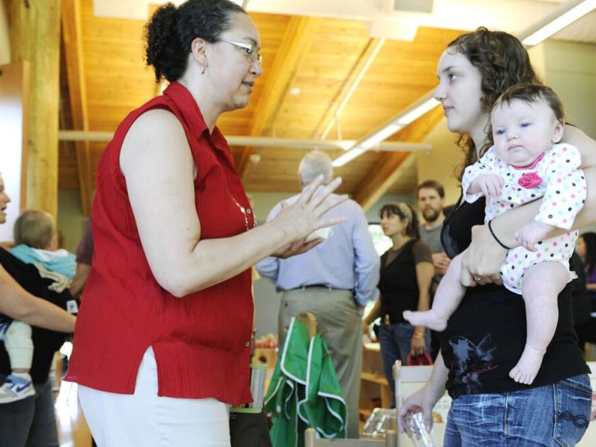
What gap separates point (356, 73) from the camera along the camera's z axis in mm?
10568

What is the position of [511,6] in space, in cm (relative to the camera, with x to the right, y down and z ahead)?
(220, -224, 722)

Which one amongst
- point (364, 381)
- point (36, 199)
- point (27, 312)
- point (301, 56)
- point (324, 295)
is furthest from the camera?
point (301, 56)

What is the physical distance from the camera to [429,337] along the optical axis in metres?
4.76

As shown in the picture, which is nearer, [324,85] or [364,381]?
[364,381]

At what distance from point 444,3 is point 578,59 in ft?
8.21

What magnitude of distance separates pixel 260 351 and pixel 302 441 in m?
6.62

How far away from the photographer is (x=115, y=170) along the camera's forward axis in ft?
4.27

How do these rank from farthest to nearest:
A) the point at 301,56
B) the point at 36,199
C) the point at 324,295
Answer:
the point at 301,56 > the point at 36,199 > the point at 324,295

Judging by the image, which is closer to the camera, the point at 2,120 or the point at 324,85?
the point at 2,120

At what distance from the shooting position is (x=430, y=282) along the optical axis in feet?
15.3

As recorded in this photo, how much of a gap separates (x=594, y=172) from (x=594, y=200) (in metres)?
0.05

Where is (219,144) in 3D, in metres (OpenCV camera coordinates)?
(-0.16, -0.17, 1.48)

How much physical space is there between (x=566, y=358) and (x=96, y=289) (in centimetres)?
88

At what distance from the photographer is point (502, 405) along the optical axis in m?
1.26

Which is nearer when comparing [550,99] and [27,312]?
[550,99]

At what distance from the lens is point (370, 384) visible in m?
7.17

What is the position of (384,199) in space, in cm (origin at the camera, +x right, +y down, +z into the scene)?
(196, -55, 1600)

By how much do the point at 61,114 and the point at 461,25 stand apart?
763 cm

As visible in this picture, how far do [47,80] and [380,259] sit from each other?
2784 millimetres

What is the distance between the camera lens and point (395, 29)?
7.14m

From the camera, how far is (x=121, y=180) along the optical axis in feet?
4.26

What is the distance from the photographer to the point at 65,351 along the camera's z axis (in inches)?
392
